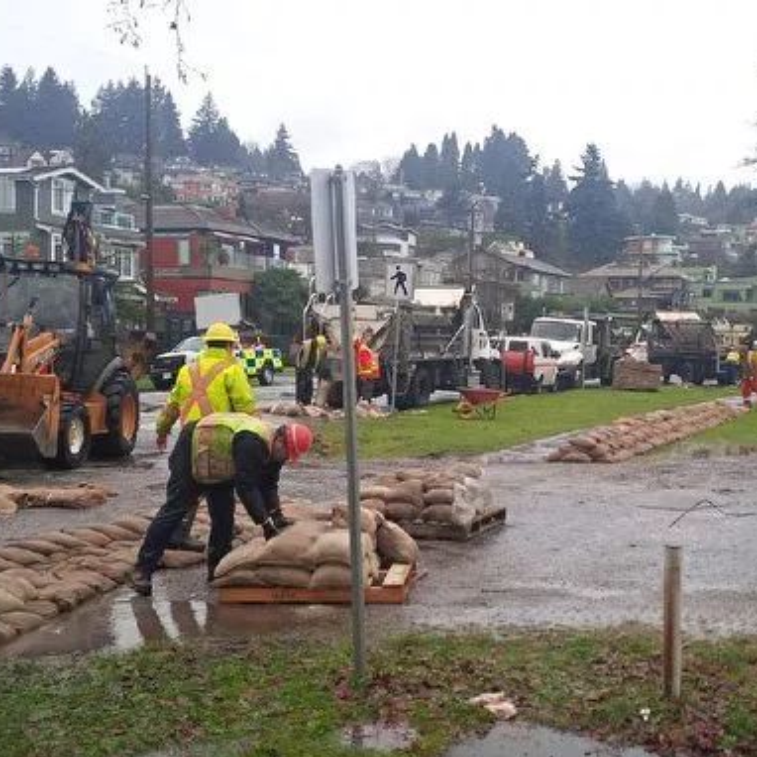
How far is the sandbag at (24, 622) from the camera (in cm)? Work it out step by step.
Edge pixels: (0, 617), (43, 623)
Actual span ≈ 26.3 cm
Span in pixels = √((43 − 0)² + (623 − 617)²) = 43 px
Focal length ≈ 1230 px
Distance = focal length × actual span / span in pixels = 1230 × 26.3 / 43 = 752.3 cm
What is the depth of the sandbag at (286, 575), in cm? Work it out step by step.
Edge pixels: (256, 575), (311, 578)
Actual span ≈ 35.6 cm
Span in pixels = √((311 − 256)² + (578 − 575)²) = 55 px
Distance = focal length × actual span / span in pixels = 1230 × 35.6 / 55 = 796.1 cm
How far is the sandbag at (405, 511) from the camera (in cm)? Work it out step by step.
Edge pixels: (384, 510), (421, 513)
Actual span ≈ 31.7 cm
Span in pixels = √((421 − 384)² + (513 − 510)²) = 37 px
Distance = focal length × actual span / span in pixels = 1230 × 31.7 / 37 = 1053.8 cm
